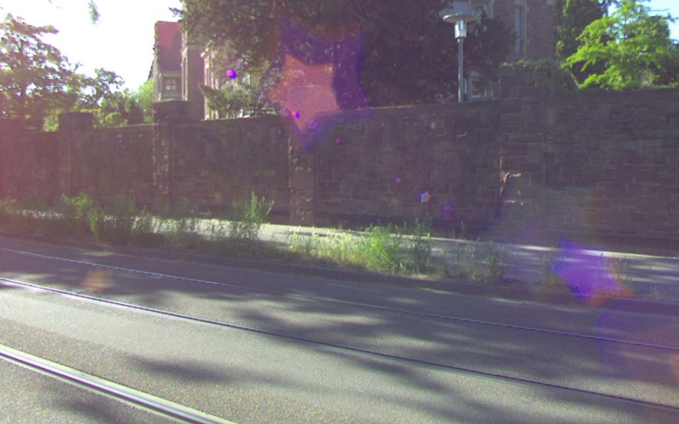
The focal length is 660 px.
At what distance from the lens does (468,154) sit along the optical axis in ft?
36.2

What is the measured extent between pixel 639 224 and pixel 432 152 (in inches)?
141

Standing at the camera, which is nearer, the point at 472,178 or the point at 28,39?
the point at 472,178

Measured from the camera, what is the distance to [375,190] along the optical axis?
1231 centimetres

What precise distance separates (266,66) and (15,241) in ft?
31.3

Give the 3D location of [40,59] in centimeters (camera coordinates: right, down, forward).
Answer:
(-2071, -1029, 4557)

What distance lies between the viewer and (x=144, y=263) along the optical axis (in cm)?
1050

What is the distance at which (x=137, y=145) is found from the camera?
56.4 ft

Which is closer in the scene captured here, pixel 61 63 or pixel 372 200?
pixel 372 200

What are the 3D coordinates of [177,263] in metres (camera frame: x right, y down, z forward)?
(-2.46, 0.75, 10.26)

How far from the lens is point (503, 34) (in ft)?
63.4

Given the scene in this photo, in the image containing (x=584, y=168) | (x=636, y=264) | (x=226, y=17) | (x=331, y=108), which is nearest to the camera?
(x=636, y=264)

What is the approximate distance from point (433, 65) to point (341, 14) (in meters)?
3.81

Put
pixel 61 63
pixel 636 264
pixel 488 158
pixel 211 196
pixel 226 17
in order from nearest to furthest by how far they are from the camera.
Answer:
pixel 636 264, pixel 488 158, pixel 211 196, pixel 226 17, pixel 61 63

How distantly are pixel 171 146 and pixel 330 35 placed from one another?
5.02 m

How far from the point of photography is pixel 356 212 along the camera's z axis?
12.7m

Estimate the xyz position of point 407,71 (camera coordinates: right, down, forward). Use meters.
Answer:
(1.88, -3.79, 17.95)

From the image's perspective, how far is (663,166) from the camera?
29.7 ft

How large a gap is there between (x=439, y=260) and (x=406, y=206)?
2791 millimetres

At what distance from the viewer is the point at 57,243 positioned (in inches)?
497

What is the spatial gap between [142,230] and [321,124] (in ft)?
13.1

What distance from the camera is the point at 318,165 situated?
520 inches

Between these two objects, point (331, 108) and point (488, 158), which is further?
point (331, 108)
